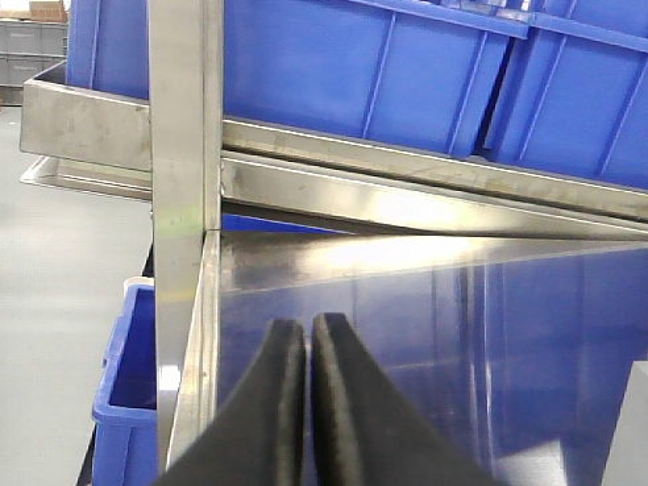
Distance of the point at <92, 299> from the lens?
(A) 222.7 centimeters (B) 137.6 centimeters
(A) 222.7 centimeters
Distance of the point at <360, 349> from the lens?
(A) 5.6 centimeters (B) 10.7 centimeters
(B) 10.7 centimeters
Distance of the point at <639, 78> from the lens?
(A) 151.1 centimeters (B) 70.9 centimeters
(B) 70.9 centimeters
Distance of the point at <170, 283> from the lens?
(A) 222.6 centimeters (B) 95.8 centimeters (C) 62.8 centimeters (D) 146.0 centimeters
(C) 62.8 centimeters
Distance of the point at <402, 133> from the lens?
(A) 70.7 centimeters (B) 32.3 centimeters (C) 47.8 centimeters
(A) 70.7 centimeters
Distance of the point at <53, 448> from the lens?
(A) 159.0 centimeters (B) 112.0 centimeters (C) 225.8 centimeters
(A) 159.0 centimeters
